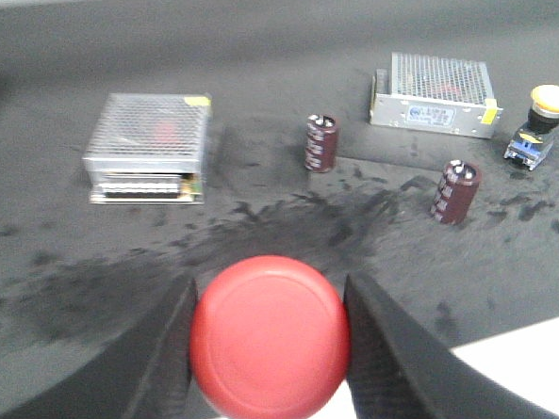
Prompt: Is the red switch at pixel [270, 351] or is the spot at [554, 369] the farther one from the camera?
A: the red switch at pixel [270, 351]
B: the spot at [554, 369]
Response: B

Prompt: Find out if the spot at [462, 52] is farther than 1 m from the camera
A: No
B: Yes
Response: A

Prompt: Estimate the distance from the camera to the spot at [233, 65].
A: 0.619 m
B: 0.299 m
C: 1.283 m
Response: A

Prompt: Need to know the nearer one: the spot at [405, 300] or the spot at [426, 206].
A: the spot at [426, 206]
B: the spot at [405, 300]
Response: B

